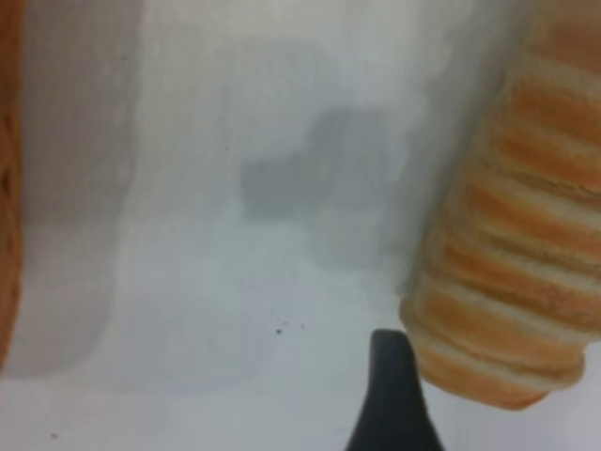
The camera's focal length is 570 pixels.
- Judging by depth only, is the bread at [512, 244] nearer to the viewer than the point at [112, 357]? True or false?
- true
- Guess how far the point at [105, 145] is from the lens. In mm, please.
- I'd estimate 187 millimetres.
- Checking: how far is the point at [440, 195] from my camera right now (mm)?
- The depth is 195 millimetres.
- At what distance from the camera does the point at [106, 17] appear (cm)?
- It's 17.1 centimetres away.
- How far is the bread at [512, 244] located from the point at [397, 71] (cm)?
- approx 6.3 centimetres
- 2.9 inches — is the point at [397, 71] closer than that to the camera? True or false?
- false
